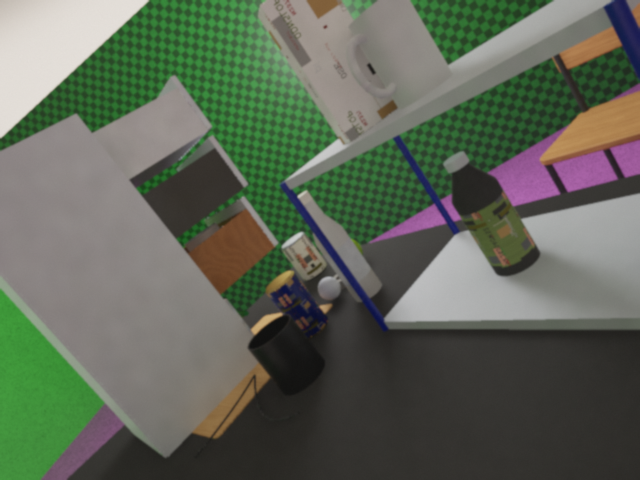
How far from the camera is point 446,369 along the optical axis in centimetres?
57.8

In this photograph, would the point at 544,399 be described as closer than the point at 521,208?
Yes

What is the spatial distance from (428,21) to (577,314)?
11.004 feet

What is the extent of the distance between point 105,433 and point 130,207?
376.5 cm

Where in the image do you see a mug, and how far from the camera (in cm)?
(287,355), 74.2 cm

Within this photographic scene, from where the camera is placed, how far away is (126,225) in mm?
872

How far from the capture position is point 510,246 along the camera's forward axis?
623 mm

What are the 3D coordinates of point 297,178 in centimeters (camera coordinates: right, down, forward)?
(-3.1, -8.6, 67.0)

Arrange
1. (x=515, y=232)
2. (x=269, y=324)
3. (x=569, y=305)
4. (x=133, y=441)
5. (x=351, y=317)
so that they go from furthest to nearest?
(x=133, y=441)
(x=351, y=317)
(x=269, y=324)
(x=515, y=232)
(x=569, y=305)

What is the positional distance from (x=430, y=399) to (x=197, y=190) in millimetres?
636

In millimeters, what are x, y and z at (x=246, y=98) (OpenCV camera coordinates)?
(-575, -1106, 3758)

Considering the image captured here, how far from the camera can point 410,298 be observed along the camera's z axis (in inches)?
30.16

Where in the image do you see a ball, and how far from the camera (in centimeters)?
(329, 288), 98.8 centimeters

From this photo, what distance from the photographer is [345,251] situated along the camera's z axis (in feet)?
2.909

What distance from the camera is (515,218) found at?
0.623 m

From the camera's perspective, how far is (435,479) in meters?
0.446

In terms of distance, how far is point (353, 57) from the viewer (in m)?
0.513

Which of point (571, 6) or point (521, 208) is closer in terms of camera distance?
point (571, 6)

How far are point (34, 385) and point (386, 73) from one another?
4860 millimetres
